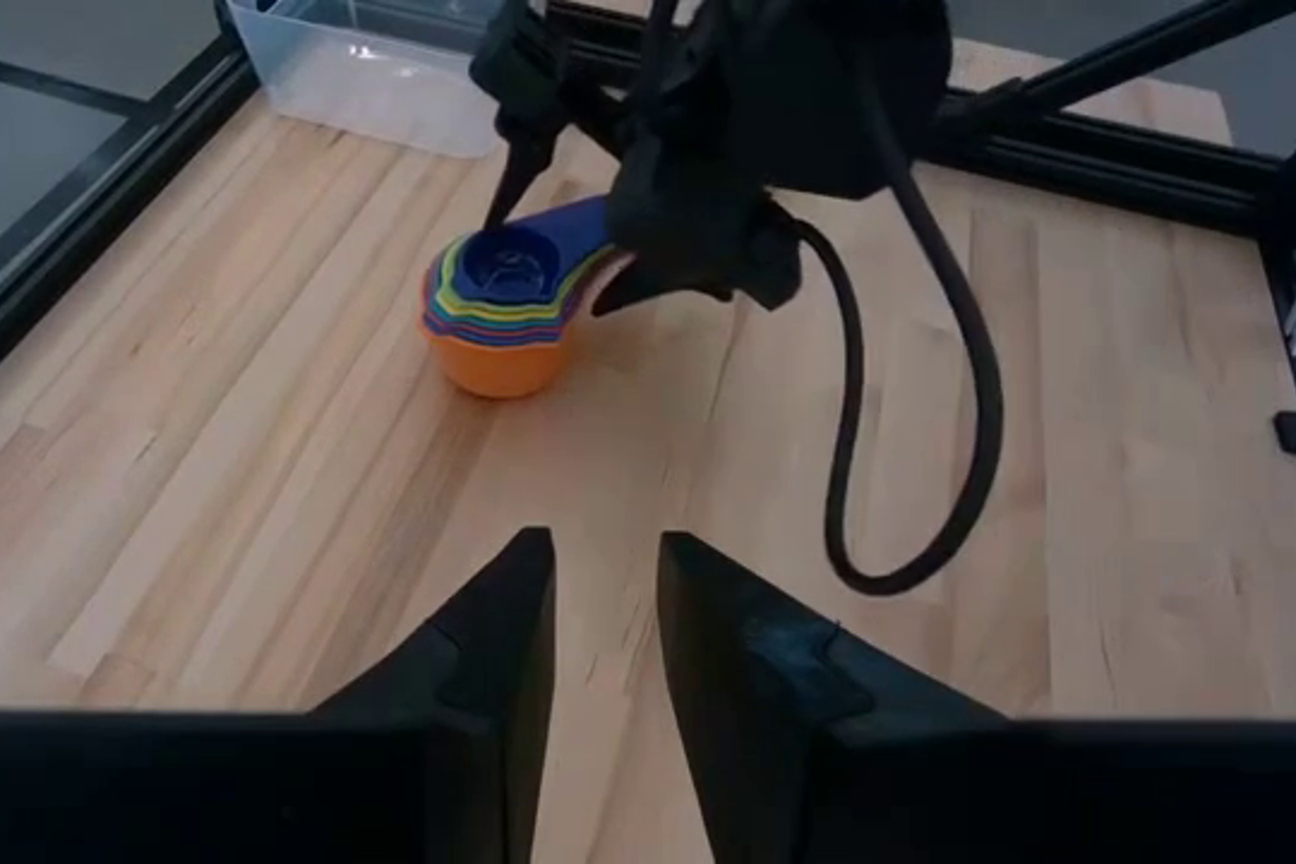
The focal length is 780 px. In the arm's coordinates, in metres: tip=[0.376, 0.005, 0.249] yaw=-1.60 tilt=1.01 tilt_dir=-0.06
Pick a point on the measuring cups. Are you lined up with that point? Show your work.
Measuring cups: pixel (507, 303)
Going straight down, the gripper lands: below the picture
Error right in the picture ≈ -0.023 m
Error up in the picture ≈ 0.236 m
Picture right, in the arm's axes = (cos(yaw), sin(yaw)) = (cos(-1.60), sin(-1.60)) = (-0.029, -1.000)
Picture up, in the arm's axes = (-sin(yaw), cos(yaw)) = (1.000, -0.029)
Move = error right × picture right + error up × picture up = -0.023 × (-0.029, -1.000) + 0.236 × (1.000, -0.029) = (0.237, 0.016) m
Target = tip + move = (0.376, 0.005) + (0.237, 0.016) = (0.613, 0.021) m
Length of the move = √(0.237² + 0.016²) = 0.238 m
Lined up (within 0.02 m)? 0.238 ≥ 0.02, so no
